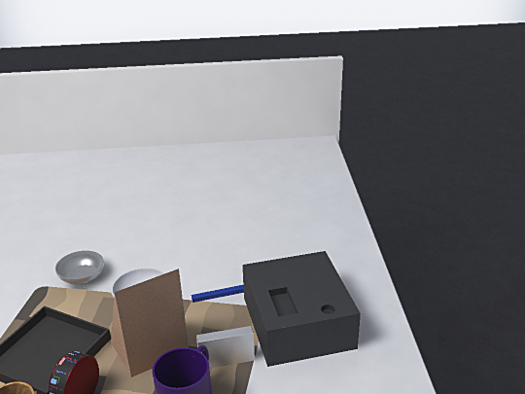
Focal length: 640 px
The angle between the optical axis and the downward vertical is 59 deg.
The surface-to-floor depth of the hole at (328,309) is 10 mm.
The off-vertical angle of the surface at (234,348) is 0 deg.
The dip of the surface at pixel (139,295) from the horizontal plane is 90 deg.
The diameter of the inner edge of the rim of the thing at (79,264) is 88 mm.
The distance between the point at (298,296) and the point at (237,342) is 130 mm.
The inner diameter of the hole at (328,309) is 24 mm.
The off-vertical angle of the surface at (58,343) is 90 deg.
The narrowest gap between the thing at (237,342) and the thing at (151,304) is 31 mm.
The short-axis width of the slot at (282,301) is 33 mm.
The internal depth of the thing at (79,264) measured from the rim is 24 mm.
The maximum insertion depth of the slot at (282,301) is 14 mm.
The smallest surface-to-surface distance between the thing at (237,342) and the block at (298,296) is 17 mm.
